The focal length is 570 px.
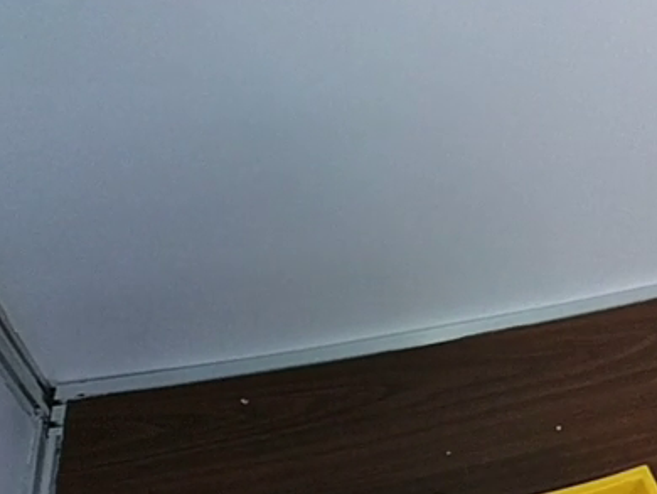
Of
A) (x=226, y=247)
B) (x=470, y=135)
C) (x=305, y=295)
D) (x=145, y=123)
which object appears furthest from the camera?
(x=305, y=295)

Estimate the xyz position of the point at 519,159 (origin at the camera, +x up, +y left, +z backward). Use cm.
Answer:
(8.3, -17.6, -50.1)

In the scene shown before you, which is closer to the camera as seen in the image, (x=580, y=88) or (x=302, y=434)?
(x=580, y=88)

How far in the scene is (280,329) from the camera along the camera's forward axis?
593 millimetres

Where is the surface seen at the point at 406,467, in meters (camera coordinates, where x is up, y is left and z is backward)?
(-0.199, -0.067, -0.481)

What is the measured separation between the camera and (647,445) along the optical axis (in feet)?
1.507

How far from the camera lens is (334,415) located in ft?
1.748

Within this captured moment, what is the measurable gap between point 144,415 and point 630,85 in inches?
22.81

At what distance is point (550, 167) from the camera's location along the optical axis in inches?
20.08

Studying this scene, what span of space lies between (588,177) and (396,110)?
0.219 metres

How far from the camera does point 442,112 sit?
1.517 feet

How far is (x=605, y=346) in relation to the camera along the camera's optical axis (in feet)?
1.842

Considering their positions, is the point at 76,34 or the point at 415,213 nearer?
the point at 76,34

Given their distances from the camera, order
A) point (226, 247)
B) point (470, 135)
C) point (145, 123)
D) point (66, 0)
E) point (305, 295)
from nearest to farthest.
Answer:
1. point (66, 0)
2. point (145, 123)
3. point (470, 135)
4. point (226, 247)
5. point (305, 295)

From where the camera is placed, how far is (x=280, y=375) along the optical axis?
1.892ft

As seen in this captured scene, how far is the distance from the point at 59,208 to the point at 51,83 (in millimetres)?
116

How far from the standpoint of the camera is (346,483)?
0.475 meters

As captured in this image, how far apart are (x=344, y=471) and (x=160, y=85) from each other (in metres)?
0.361

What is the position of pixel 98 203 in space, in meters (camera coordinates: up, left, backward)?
(0.038, 0.202, -0.470)

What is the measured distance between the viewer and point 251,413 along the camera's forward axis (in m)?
0.541

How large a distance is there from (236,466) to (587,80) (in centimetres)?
47.6

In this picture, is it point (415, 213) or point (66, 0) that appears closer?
point (66, 0)

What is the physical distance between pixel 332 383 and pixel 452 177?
23.6 centimetres
